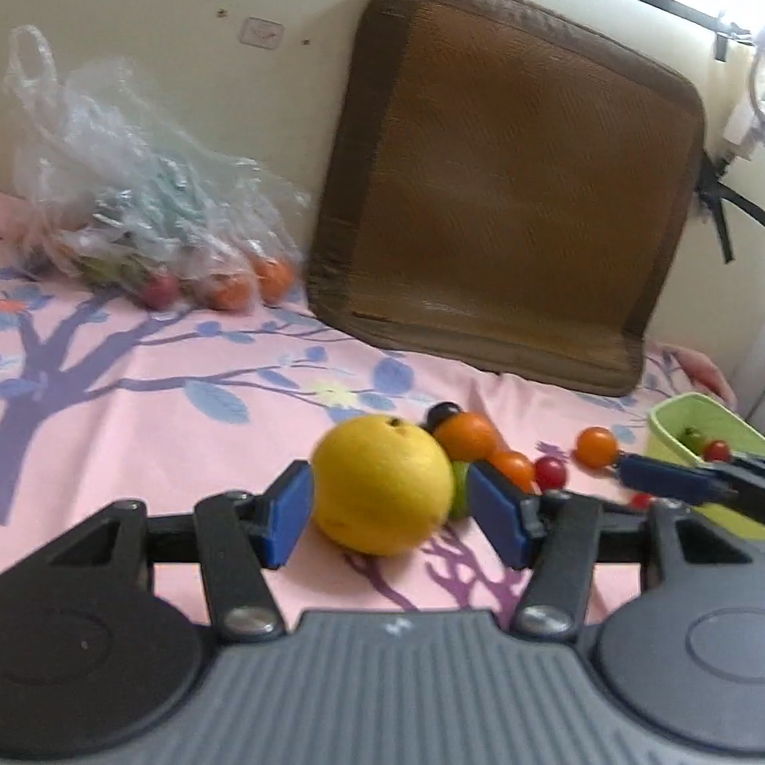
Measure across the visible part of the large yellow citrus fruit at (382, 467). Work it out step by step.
Real size ~ 6.0 cm
Edge pixels: (381, 414), (386, 558)
Size in pixels = sqrt((386 - 381)**2 + (558 - 414)**2) = 144 px
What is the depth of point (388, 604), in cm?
18.4
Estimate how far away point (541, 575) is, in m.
0.069
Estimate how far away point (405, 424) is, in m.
0.204
